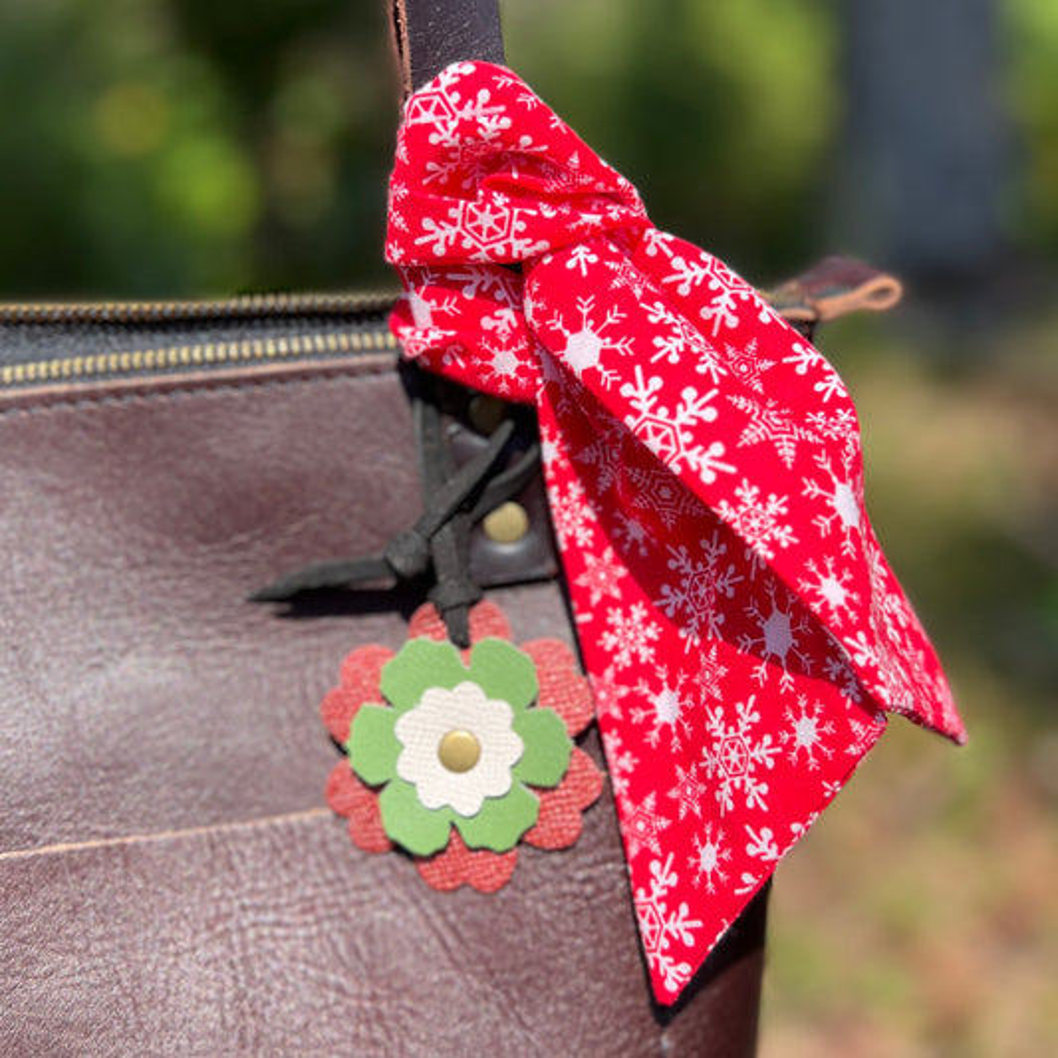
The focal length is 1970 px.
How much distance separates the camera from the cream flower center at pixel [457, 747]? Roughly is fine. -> 53 cm
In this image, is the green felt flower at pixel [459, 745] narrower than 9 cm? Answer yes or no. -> yes
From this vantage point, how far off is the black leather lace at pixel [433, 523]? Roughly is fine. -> 53 cm
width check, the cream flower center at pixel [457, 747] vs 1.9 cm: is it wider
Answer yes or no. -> yes
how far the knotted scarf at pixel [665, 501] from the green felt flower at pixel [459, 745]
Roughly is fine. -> 9 cm
